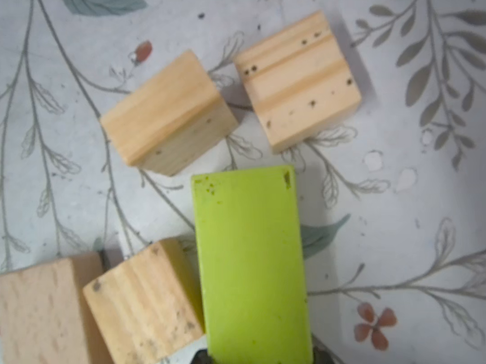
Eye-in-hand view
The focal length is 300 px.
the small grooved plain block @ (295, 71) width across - 2.9 centimetres
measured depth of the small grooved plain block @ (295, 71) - 8.9 centimetres
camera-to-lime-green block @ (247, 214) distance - 8.4 centimetres
